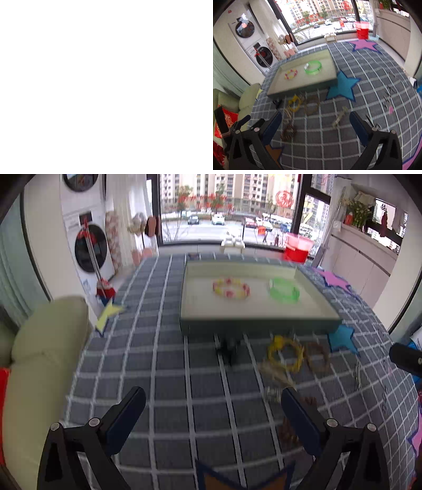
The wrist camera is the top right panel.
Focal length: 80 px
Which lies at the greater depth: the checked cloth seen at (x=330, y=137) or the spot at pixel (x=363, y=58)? The spot at pixel (x=363, y=58).
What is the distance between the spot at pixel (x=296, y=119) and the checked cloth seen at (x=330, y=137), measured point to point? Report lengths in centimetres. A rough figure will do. Approximately 11 cm.
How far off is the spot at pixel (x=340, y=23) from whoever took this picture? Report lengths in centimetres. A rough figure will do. Approximately 139 cm.
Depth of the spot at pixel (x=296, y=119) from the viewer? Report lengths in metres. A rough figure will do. Approximately 0.23 m.
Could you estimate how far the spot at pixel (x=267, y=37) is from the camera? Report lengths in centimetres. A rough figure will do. Approximately 146 cm.
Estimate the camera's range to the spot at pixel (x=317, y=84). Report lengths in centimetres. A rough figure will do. Approximately 25 cm.
